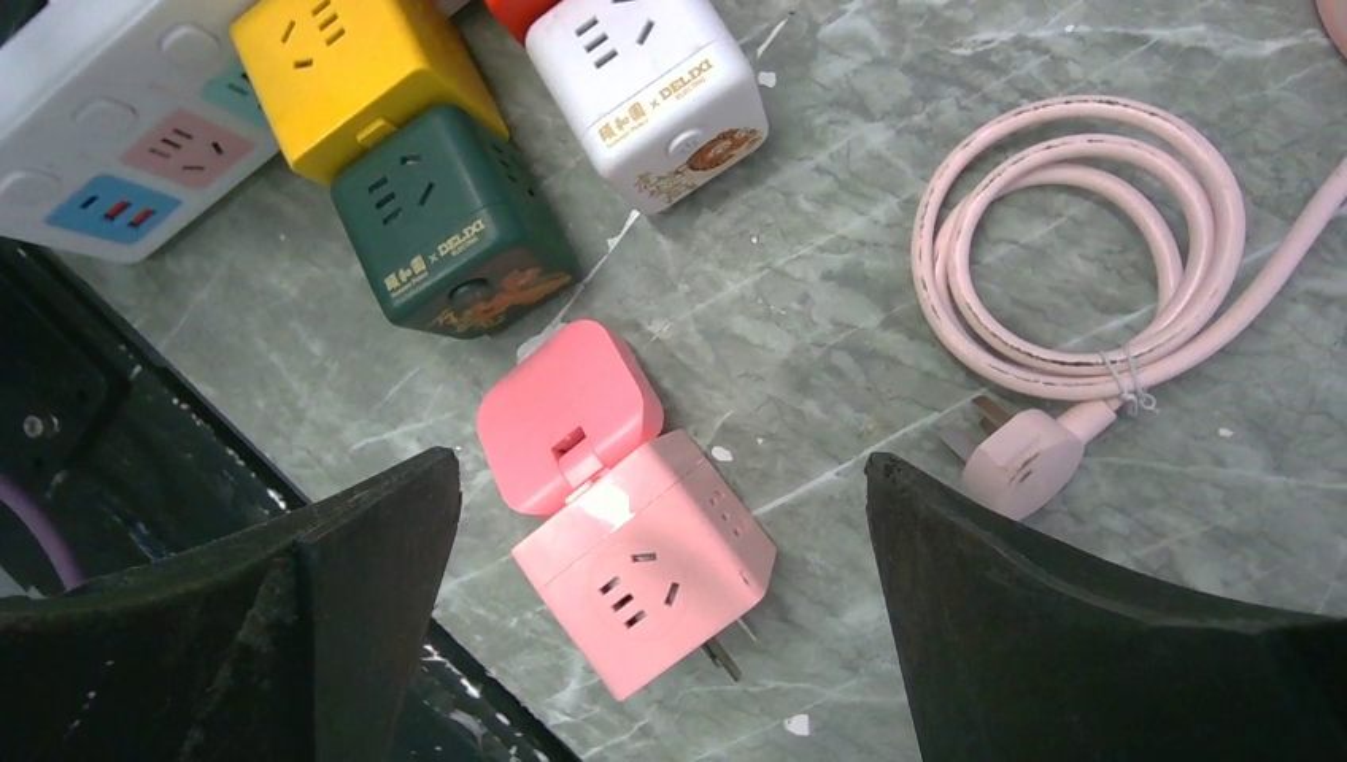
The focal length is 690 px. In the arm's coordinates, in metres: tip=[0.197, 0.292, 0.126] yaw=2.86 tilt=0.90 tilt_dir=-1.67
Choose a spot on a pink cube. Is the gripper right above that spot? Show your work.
Pink cube: pixel (645, 564)
Spot straight below the gripper: (739, 430)
Offset right in the picture ≈ -0.020 m
Offset up in the picture ≈ -0.037 m
Picture right, in the arm's axes = (cos(yaw), sin(yaw)) = (cos(2.86), sin(2.86)) = (-0.961, 0.278)
Picture up, in the arm's axes = (-sin(yaw), cos(yaw)) = (-0.278, -0.961)
Move = offset right · picture right + offset up · picture up = -0.020 · (-0.961, 0.278) + (-0.037) · (-0.278, -0.961) = (0.030, 0.030) m
New position = tip + move = (0.197, 0.292) + (0.030, 0.030) = (0.227, 0.322) m
Distance to move = √(0.030² + 0.030²) = 0.042 m
Lined up (within 0.02 m)? 0.042 ≥ 0.02, so no
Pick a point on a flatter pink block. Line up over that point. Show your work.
Flatter pink block: pixel (569, 416)
Spot straight below the gripper: (739, 430)
Offset right in the picture ≈ -0.056 m
Offset up in the picture ≈ 0.006 m
Picture right, in the arm's axes = (cos(yaw), sin(yaw)) = (cos(2.86), sin(2.86)) = (-0.961, 0.278)
Picture up, in the arm's axes = (-sin(yaw), cos(yaw)) = (-0.278, -0.961)
Move = offset right · picture right + offset up · picture up = -0.056 · (-0.961, 0.278) + 0.006 · (-0.278, -0.961) = (0.052, -0.021) m
New position = tip + move = (0.197, 0.292) + (0.052, -0.021) = (0.249, 0.271) m
Distance to move = √(0.052² + (-0.021)²) = 0.056 m
Lined up before moving (within 0.02 m)? 0.056 ≥ 0.02, so no
